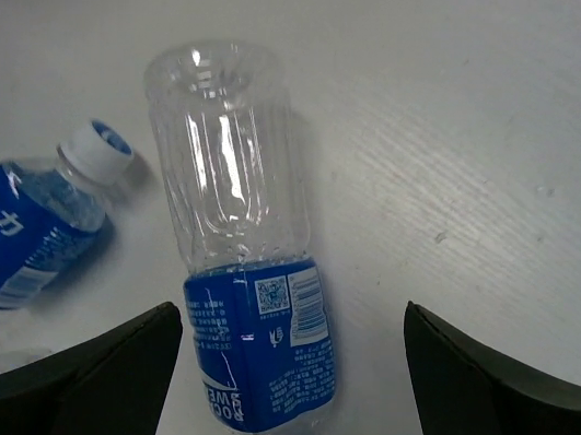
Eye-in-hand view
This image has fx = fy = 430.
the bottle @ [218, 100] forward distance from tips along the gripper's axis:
15.0 cm
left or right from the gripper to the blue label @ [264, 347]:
left
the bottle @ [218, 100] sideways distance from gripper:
left 4.8 cm
